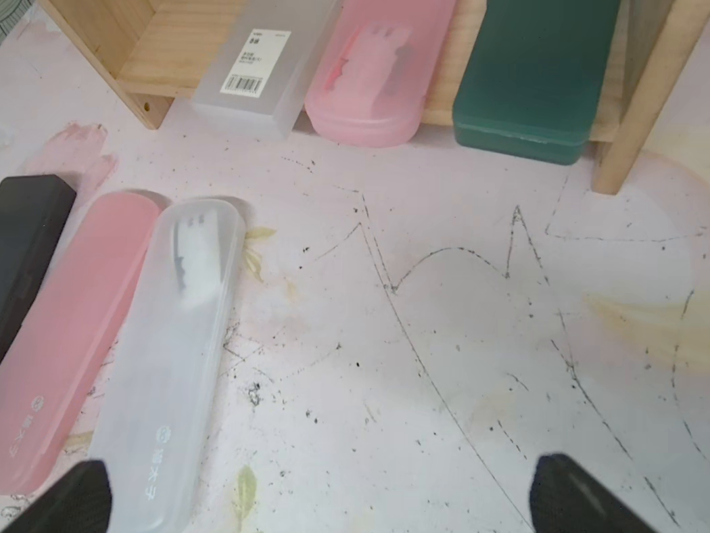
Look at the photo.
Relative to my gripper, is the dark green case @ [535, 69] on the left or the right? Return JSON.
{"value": "right"}
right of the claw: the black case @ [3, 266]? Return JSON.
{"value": false}
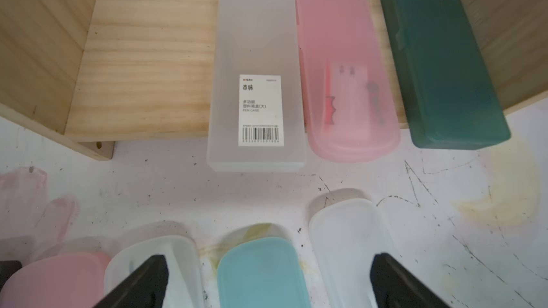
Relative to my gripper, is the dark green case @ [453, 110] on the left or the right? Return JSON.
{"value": "right"}
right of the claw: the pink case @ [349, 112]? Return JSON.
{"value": true}
